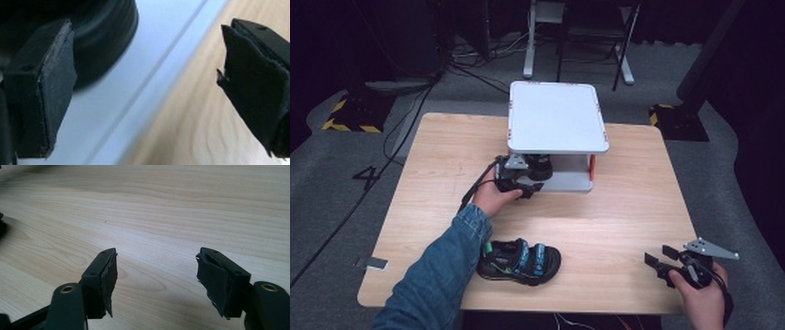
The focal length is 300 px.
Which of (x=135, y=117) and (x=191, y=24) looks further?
(x=191, y=24)

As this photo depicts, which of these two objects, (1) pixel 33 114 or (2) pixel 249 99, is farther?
(2) pixel 249 99

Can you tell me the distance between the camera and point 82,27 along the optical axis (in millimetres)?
124

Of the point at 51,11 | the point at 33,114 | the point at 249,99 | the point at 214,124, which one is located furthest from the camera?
the point at 214,124

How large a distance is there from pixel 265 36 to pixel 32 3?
0.097m

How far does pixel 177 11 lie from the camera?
0.171 metres

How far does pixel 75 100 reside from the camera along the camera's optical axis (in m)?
0.141

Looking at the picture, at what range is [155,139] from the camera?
144 millimetres

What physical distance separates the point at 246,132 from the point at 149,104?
4.9 centimetres

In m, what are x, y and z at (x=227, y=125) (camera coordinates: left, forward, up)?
(-0.039, 0.150, -0.020)

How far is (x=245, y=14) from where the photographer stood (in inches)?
7.37

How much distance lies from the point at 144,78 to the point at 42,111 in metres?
0.077

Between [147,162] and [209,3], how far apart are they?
9.7cm

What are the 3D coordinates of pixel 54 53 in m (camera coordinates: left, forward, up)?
(0.026, 0.085, 0.008)

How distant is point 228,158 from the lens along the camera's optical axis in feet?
0.465

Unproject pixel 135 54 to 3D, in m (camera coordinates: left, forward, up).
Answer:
(0.005, 0.155, 0.014)

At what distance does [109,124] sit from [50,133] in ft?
0.181

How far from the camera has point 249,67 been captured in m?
0.095

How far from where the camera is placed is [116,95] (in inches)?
5.64

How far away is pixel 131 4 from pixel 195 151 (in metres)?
0.076

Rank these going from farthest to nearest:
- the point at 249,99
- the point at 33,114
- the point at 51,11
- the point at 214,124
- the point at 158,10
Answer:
the point at 158,10
the point at 214,124
the point at 51,11
the point at 249,99
the point at 33,114

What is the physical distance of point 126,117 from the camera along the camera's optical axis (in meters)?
0.138
